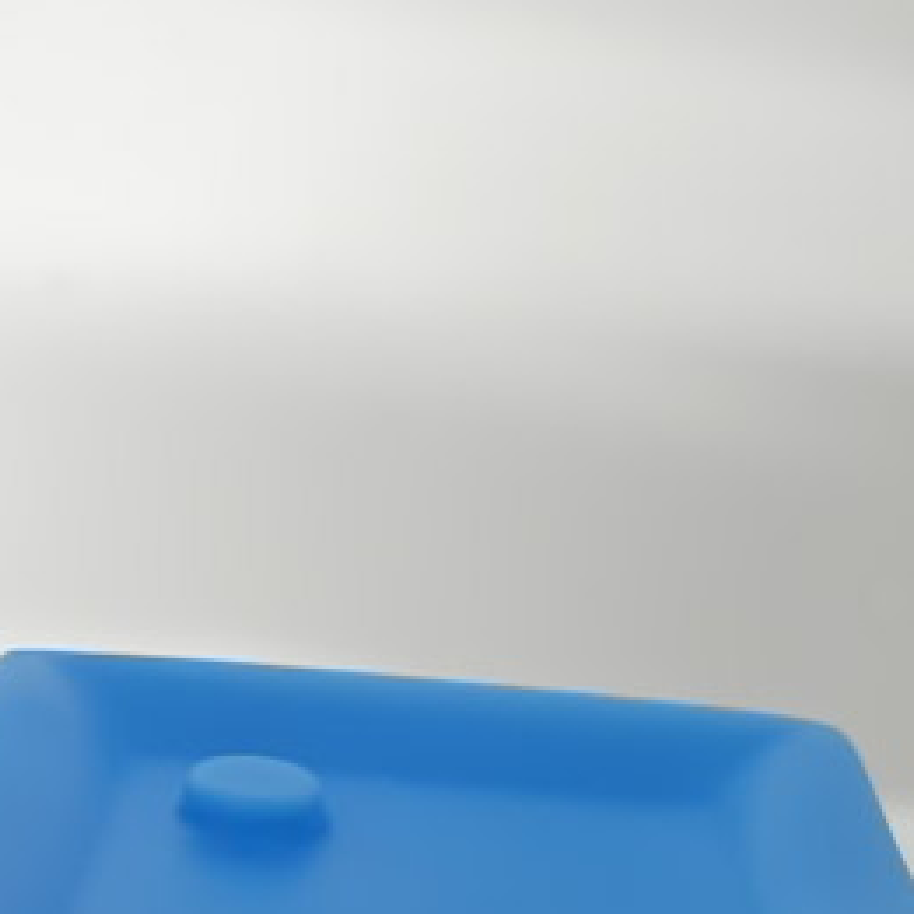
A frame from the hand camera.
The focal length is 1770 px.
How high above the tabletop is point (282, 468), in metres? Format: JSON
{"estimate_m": 0.000}

